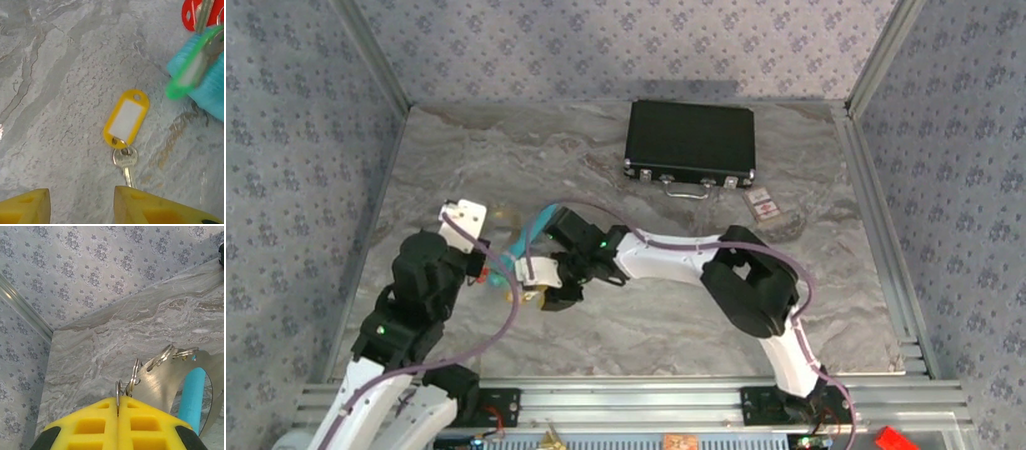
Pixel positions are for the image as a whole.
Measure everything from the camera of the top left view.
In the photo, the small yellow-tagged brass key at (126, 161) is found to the right of the gripper.
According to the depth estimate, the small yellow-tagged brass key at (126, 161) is 6 in from the camera.
